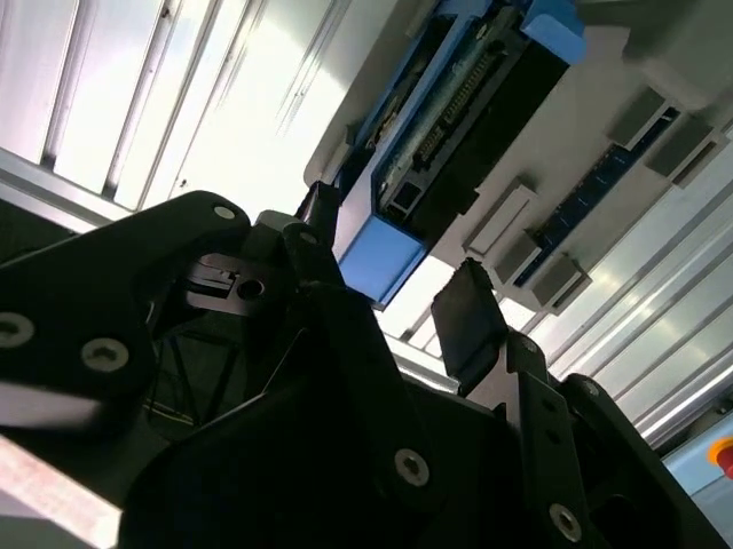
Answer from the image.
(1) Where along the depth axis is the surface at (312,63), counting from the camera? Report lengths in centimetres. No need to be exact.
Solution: 26 centimetres
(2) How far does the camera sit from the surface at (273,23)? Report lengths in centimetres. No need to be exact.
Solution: 25 centimetres
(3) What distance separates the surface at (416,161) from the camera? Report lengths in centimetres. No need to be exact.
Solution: 14 centimetres
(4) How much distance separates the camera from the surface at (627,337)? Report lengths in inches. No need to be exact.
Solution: 15 inches
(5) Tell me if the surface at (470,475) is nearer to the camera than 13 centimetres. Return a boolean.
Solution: True
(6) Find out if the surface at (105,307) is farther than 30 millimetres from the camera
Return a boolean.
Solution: True
